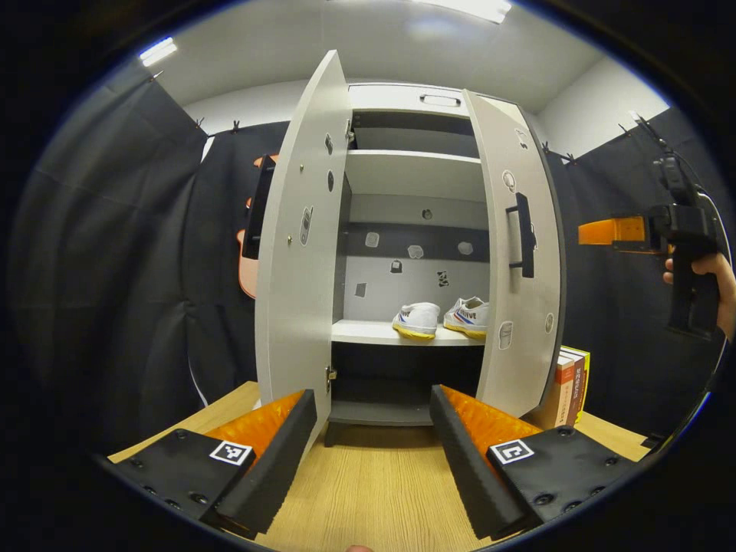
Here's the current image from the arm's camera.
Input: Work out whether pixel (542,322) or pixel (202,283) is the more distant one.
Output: Pixel (202,283).
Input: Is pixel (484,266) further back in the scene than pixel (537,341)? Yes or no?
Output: Yes.
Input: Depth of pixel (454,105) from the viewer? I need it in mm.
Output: 546 mm.
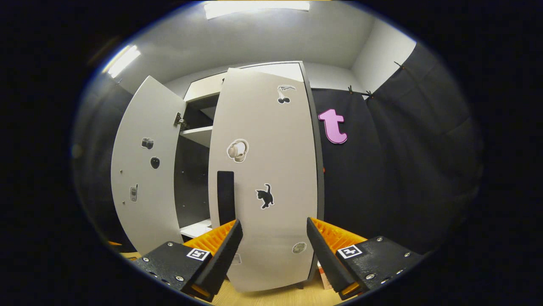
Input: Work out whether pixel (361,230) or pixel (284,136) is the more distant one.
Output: Pixel (361,230).
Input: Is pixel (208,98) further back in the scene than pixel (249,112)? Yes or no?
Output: Yes.
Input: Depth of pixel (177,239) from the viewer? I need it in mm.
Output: 343 mm.
